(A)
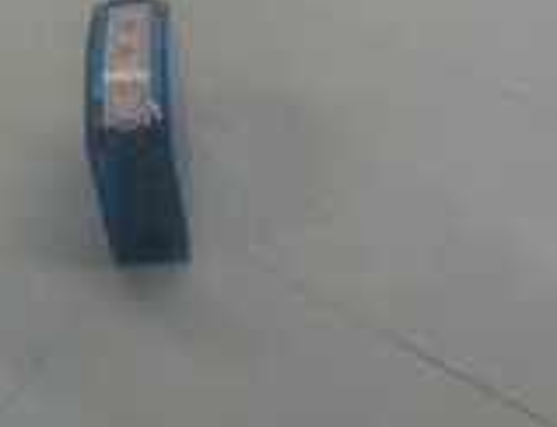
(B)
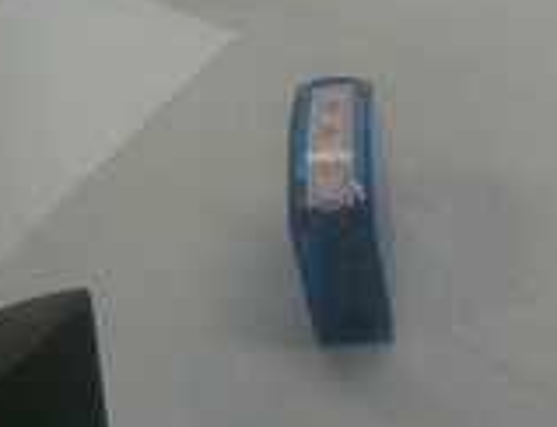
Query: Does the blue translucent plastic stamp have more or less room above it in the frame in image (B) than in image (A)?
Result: more
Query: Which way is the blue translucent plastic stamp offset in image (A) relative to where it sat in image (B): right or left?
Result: left
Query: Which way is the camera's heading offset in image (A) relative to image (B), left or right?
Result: right
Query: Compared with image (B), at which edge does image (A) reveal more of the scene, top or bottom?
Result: bottom
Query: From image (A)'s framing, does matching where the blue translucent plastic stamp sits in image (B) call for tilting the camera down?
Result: no
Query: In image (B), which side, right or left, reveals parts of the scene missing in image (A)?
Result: left
